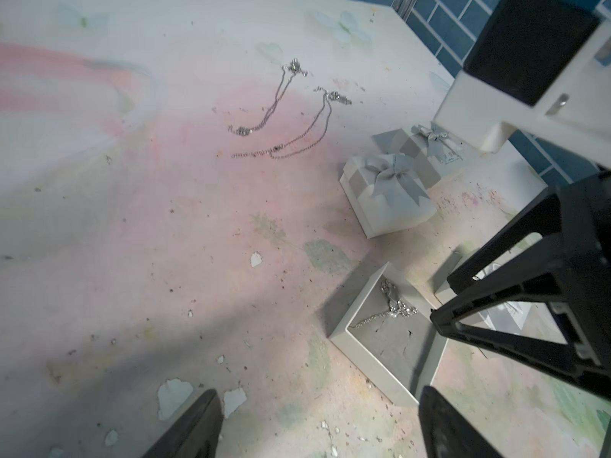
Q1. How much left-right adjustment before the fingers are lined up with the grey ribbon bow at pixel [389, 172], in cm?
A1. 7cm right or so.

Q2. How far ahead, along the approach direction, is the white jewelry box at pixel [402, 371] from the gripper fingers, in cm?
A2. Close to 7cm.

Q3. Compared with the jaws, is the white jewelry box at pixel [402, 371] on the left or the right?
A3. Right, as far as I can tell.

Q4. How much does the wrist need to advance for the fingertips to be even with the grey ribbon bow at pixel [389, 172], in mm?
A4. About 185mm along the axis.

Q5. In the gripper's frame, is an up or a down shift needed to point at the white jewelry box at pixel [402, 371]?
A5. The gripper should go down.

